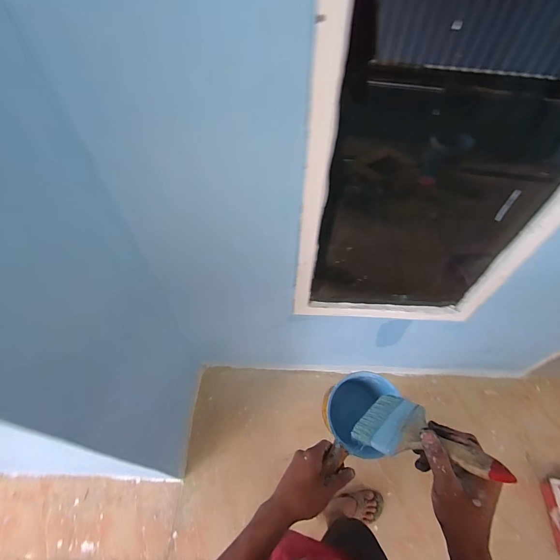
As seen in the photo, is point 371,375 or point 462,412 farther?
point 462,412

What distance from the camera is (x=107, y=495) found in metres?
1.293

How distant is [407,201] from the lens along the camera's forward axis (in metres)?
2.456

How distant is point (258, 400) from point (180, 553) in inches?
25.47

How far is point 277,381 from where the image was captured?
1.535 meters

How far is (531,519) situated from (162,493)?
1489mm

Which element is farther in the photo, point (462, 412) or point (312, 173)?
point (462, 412)

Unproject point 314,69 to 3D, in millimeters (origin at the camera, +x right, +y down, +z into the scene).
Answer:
(62, -375, 541)

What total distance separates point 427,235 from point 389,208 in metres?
0.347

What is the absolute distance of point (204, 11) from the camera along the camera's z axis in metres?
0.707

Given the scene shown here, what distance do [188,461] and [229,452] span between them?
0.184 m

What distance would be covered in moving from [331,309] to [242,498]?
0.933 meters

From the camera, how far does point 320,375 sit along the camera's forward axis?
5.203 ft

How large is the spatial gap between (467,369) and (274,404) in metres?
0.980

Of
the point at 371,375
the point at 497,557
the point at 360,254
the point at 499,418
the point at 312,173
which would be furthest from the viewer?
the point at 360,254

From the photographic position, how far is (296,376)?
61.24 inches

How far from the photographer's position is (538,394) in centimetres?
147.2

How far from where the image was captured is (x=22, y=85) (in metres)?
0.570

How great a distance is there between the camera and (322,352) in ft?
5.063

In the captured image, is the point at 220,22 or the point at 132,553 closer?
the point at 220,22

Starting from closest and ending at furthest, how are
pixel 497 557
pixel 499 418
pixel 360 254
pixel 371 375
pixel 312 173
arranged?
1. pixel 371 375
2. pixel 312 173
3. pixel 497 557
4. pixel 499 418
5. pixel 360 254

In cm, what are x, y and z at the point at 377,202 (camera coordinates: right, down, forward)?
(75.4, -59.4, 233.7)

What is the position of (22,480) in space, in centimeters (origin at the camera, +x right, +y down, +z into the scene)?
(-112.1, 87.3, 132.1)
